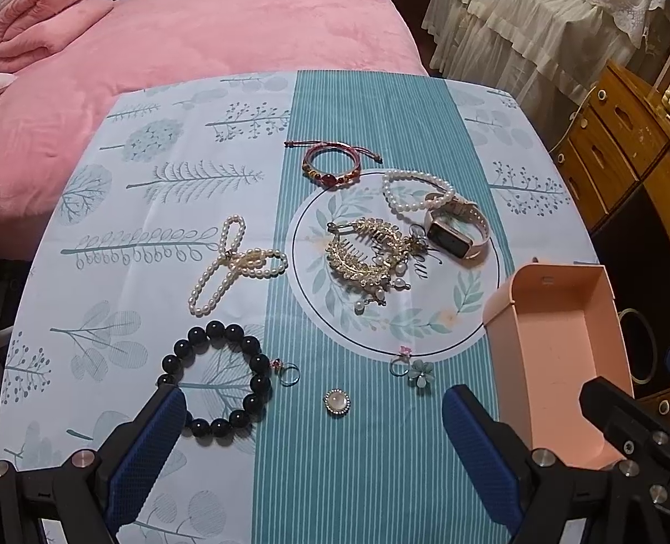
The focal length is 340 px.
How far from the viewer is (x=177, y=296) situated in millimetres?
270

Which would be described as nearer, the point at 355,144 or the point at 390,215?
the point at 390,215

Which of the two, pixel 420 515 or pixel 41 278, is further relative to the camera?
pixel 41 278

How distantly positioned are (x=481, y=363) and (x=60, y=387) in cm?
37.0

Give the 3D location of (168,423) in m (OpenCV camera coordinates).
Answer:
(-0.052, 0.048, 0.091)

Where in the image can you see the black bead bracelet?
[219, 377]

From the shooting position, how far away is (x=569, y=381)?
0.815ft

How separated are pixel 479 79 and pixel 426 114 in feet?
3.878

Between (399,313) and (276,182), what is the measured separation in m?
0.179

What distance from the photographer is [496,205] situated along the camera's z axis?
343mm

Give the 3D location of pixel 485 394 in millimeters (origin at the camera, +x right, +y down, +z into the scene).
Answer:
(123, 97, 244)

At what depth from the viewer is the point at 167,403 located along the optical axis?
0.306ft

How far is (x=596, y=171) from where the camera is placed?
0.772 m

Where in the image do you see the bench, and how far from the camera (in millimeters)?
(224, 494), 198 millimeters

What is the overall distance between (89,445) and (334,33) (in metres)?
1.034

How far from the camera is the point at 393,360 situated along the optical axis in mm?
255

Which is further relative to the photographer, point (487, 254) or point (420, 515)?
point (487, 254)

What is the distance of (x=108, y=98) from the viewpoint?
0.645m

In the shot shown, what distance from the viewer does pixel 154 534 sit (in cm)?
17.3
